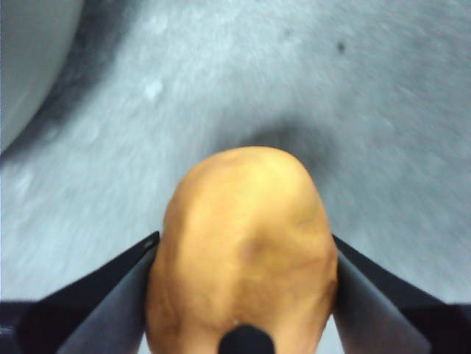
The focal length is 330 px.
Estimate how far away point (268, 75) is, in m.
0.154
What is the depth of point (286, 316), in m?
0.081
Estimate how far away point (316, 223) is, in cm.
9.5
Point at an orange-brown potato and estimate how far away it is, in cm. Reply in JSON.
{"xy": [247, 251], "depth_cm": 8.2}
